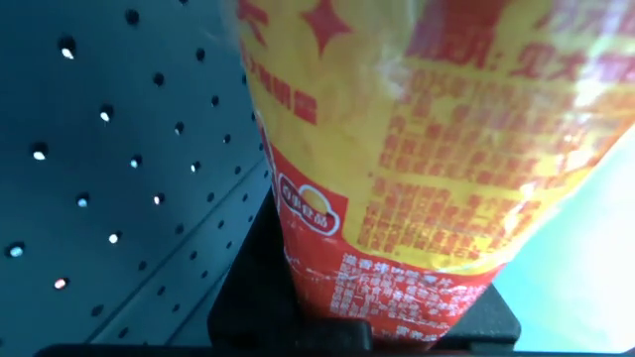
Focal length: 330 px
Need depth of the spot at pixel 234,72 from the camera. (Unit: centimeters)
About 17 centimeters.
How much farther than the spot at pixel 72,212 is the spot at pixel 199,301 from the camera? (Unit: centimeters)
Something like 9 centimeters.
Could you estimate how far the spot at pixel 160,231 is from the camera? (Unit: centimeters)
About 16 centimeters from the camera.
Who is nearer to the camera, the spot at pixel 156,246 or the spot at pixel 81,28?
The spot at pixel 81,28, by the look of it.
Estimate how far from the lens the spot at pixel 108,287 is. (Unit: centimeters)
Maybe 14 centimeters.
How far is the spot at pixel 199,301 located from the spot at pixel 160,231? (Unit: centimeters)
7 centimeters or so.
